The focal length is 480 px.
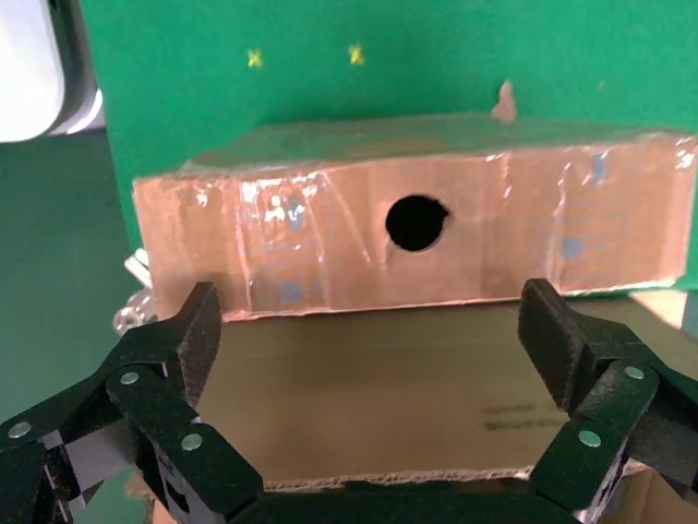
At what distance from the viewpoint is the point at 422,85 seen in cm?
37.4

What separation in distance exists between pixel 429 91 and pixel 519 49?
74 mm

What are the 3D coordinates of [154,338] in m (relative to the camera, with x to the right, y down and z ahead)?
(-0.048, 0.019, 0.116)

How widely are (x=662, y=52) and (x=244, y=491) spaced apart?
432 millimetres

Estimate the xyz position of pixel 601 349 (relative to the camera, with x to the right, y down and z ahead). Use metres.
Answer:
(0.058, 0.020, 0.110)

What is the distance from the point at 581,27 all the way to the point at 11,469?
42.0cm

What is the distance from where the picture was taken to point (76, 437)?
88mm

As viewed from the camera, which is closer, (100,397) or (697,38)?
(100,397)

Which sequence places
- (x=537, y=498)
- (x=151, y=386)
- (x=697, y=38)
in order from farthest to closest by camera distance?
(x=697, y=38) → (x=151, y=386) → (x=537, y=498)

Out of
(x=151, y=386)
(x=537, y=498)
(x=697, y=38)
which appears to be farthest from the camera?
(x=697, y=38)

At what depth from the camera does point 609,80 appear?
36.9cm

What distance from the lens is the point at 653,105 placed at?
0.38 meters

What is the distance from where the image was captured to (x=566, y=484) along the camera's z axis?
0.07 meters

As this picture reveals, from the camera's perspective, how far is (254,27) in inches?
14.31

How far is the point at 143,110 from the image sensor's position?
0.39m

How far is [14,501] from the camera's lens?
70 mm

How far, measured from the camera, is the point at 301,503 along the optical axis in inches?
2.64

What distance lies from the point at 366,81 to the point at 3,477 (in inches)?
13.96

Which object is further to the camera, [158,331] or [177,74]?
[177,74]

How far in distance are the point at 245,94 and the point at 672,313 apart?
414mm

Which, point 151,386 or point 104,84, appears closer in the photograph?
point 151,386

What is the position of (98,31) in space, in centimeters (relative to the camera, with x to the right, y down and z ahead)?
(-19.5, -18.0, 36.7)

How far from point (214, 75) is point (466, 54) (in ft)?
0.65
